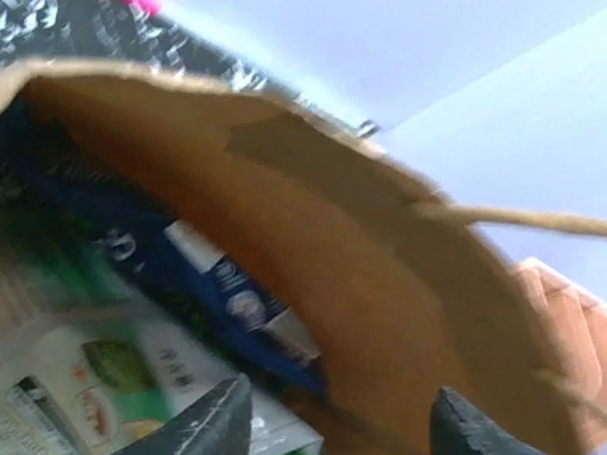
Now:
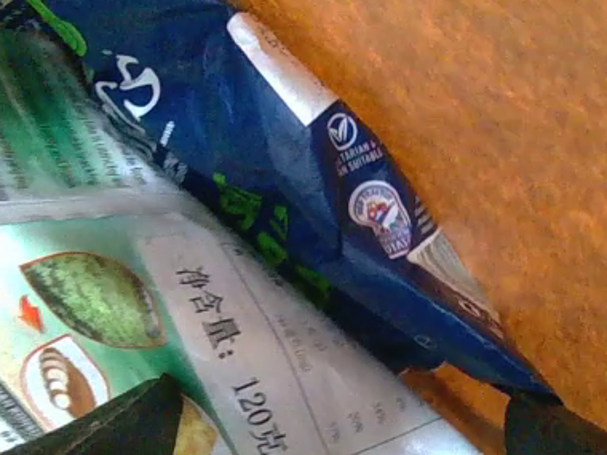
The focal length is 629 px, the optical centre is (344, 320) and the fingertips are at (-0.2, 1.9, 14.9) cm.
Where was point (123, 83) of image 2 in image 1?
[114, 240]
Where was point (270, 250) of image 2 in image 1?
[198, 323]
